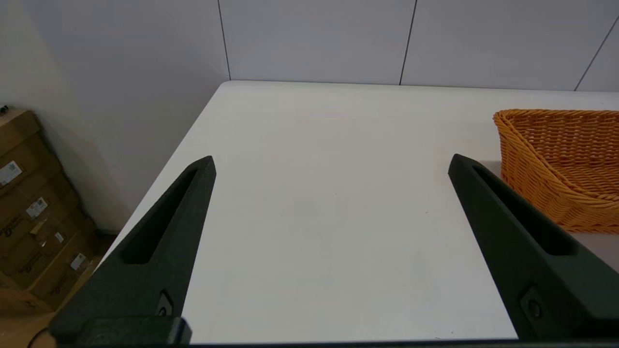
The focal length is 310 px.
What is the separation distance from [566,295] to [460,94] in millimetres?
707

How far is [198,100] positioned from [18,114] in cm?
45.1

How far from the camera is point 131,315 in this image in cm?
6.2

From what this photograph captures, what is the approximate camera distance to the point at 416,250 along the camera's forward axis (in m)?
0.363

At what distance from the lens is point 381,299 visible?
1.027 ft

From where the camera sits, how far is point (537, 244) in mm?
79

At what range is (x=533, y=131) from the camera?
17.92 inches

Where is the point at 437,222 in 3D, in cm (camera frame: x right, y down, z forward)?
(15.7, 5.6, 39.6)

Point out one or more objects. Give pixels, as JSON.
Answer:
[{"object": "basket", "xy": [561, 164]}]

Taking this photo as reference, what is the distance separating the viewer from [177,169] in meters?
0.452

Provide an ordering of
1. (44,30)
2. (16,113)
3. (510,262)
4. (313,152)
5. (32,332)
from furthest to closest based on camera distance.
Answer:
(32,332), (16,113), (44,30), (313,152), (510,262)

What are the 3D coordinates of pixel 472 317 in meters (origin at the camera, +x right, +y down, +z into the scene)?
(0.155, 0.137, 0.303)

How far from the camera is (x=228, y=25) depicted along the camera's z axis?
0.619m

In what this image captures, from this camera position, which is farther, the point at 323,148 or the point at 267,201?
the point at 323,148

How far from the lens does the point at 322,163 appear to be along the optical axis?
18.88 inches

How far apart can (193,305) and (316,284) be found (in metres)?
0.122

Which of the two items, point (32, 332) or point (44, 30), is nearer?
point (44, 30)

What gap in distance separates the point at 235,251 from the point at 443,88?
1.952 ft
